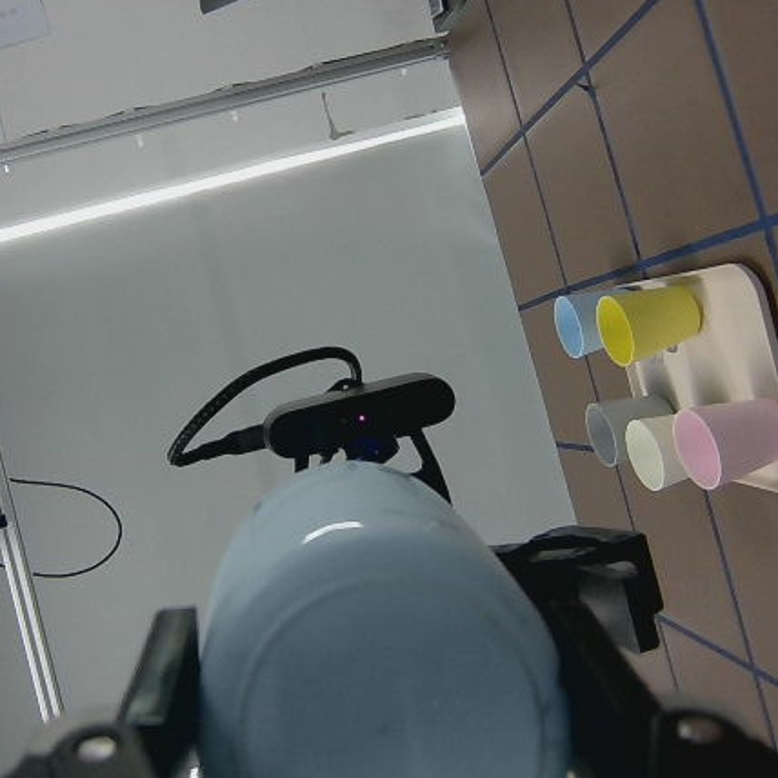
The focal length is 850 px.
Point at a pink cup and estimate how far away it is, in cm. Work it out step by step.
Position in the image: (728, 440)
Edge pixels: (720, 404), (748, 471)
Size in pixels = sqrt((748 - 720)**2 + (471 - 404)**2) = 73 px
True size ~ 6.3 cm
Depth = focal length * true size / size in pixels = 850 * 6.3 / 73 = 73.4 cm
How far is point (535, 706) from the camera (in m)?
0.138
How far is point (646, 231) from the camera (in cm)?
94.3
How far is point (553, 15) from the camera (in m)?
1.026
